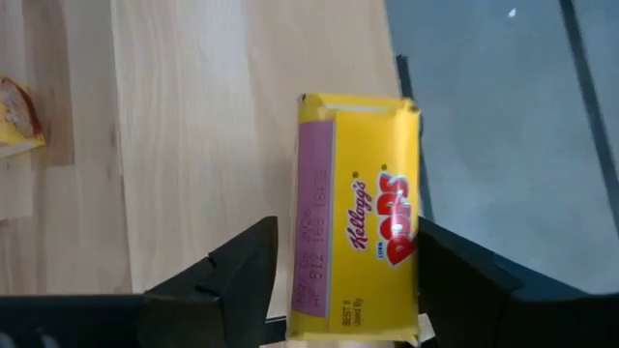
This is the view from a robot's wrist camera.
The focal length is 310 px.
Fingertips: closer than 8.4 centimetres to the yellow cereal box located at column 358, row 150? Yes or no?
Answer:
yes
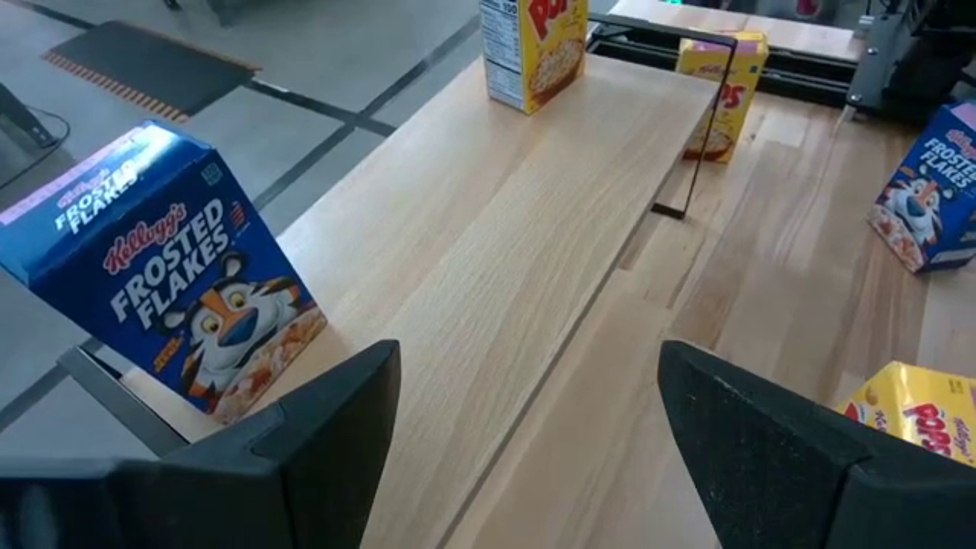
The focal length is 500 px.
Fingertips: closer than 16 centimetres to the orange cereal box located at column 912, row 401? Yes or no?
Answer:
no
